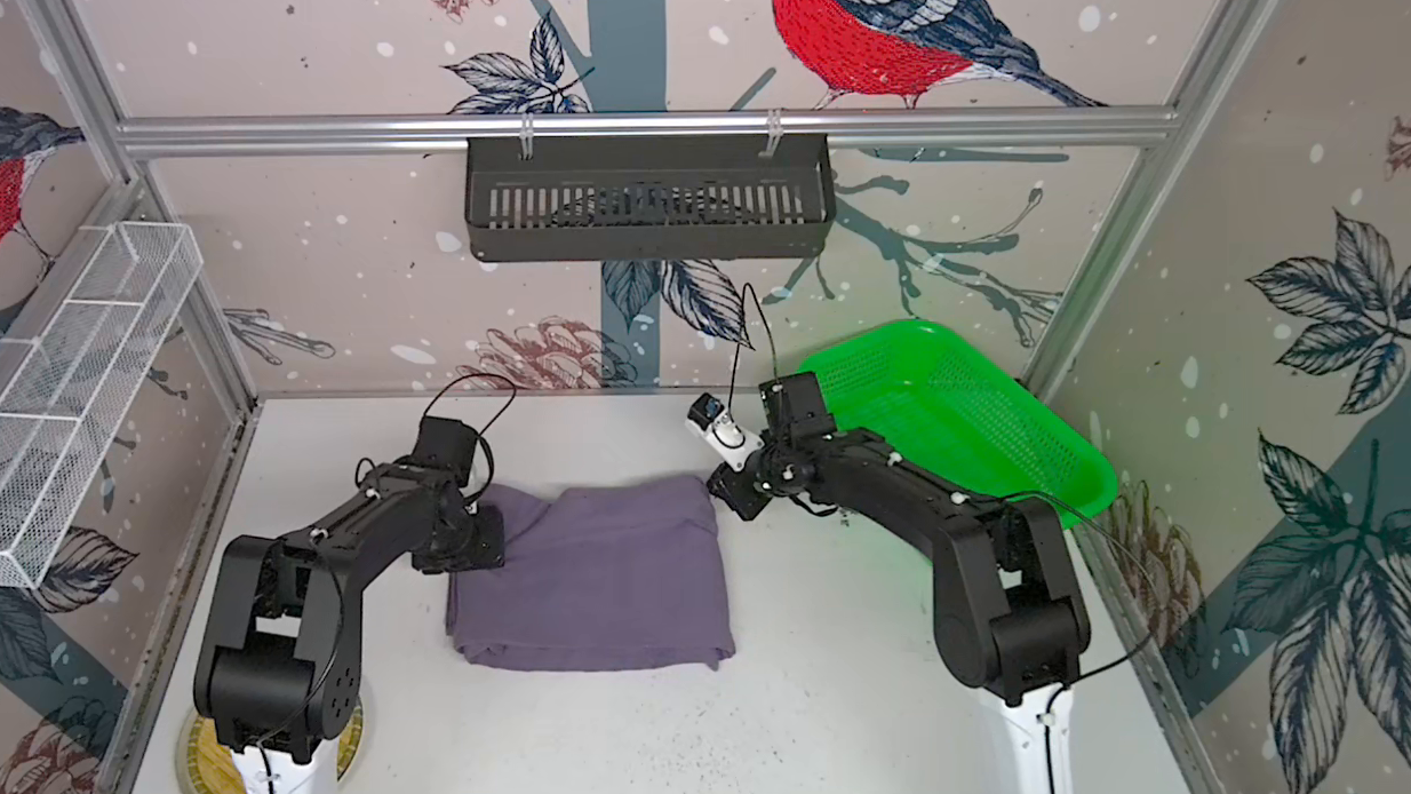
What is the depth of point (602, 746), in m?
0.899
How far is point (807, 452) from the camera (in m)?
0.824
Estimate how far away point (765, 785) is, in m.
0.872
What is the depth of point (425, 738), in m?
0.908
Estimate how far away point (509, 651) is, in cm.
94.7
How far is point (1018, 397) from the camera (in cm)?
110.3
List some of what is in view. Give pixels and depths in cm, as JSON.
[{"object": "black hanging wire basket", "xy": [528, 199], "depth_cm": 97.4}]
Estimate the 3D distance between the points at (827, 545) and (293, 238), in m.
0.808
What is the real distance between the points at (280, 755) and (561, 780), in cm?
39.1
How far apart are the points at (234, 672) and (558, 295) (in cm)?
75.4
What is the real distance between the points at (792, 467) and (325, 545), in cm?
46.3
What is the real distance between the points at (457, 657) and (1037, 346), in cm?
94.1
